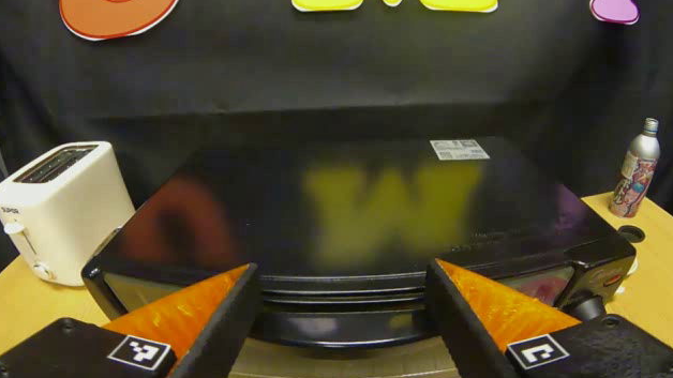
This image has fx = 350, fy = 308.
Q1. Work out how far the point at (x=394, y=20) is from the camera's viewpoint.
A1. 43.1 centimeters

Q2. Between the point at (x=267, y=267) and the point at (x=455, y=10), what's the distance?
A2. 48.5 centimeters

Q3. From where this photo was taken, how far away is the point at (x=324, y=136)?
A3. 49.8 centimeters

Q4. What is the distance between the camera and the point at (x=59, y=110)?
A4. 45.3 centimeters

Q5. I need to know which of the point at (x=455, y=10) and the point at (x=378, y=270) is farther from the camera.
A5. the point at (x=455, y=10)

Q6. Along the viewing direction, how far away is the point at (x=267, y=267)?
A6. 15.9 centimeters

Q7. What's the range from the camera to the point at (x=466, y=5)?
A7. 42.3 centimeters

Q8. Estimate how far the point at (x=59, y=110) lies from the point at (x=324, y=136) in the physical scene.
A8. 48.9 centimeters

